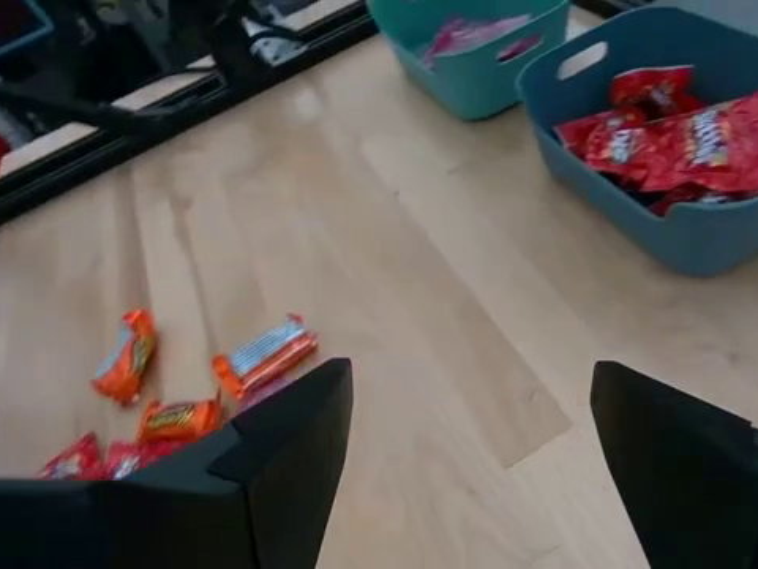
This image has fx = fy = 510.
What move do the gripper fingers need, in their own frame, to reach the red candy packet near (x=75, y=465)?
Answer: 10.0 inches left, 7.1 inches down and 7.3 inches forward to reach the red candy packet near (x=75, y=465).
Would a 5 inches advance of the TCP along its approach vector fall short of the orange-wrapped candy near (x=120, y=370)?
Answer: Yep
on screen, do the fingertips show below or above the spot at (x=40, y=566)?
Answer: In the picture, the fingertips are above the spot at (x=40, y=566).
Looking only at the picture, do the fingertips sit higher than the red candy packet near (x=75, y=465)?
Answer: Yep.
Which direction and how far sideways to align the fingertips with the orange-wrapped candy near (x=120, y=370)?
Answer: It's 9.5 inches left.
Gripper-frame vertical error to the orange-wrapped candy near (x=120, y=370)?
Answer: The up/down offset of the orange-wrapped candy near (x=120, y=370) from the tool axis, in the gripper's own frame, is 5.4 inches down.
